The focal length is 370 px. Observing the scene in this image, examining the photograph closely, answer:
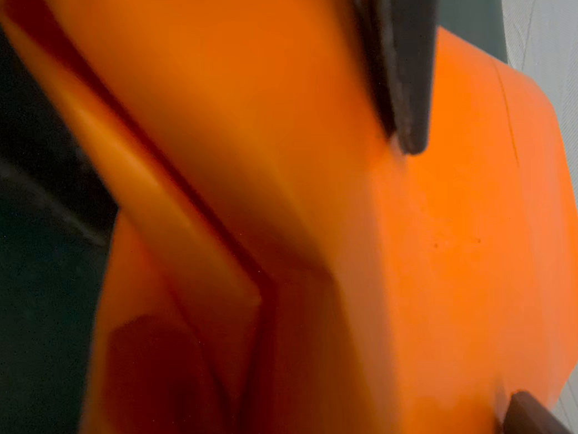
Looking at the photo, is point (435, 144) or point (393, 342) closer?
point (393, 342)

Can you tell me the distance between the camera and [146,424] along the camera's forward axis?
7.0 centimetres

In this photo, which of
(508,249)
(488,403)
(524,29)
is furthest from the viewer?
(524,29)

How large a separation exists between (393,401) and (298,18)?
0.07m

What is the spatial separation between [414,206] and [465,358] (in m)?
0.04

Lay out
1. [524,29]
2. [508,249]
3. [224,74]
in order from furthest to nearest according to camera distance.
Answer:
[524,29], [508,249], [224,74]

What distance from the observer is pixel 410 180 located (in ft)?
0.27

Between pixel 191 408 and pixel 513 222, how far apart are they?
110 millimetres

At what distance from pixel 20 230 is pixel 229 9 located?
0.257 feet

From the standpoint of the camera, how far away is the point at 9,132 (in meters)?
0.10

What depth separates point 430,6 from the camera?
0.193 ft

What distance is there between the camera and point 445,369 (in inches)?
3.15

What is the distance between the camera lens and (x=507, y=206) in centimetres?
11.8

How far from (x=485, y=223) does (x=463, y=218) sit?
0.046 ft

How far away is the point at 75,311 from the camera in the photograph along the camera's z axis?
0.11 meters

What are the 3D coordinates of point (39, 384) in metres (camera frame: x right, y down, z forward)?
(-0.062, 0.039, 0.103)

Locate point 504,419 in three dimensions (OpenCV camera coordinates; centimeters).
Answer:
(5.5, 4.7, 8.9)

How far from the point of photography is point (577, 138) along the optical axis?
378 millimetres

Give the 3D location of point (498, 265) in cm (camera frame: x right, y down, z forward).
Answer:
(6.3, 1.4, 10.6)

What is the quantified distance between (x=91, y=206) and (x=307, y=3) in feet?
0.27

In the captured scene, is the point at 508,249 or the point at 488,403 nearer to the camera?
the point at 488,403

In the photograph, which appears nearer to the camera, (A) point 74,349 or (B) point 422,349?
(B) point 422,349

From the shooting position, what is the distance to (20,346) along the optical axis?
0.10 m
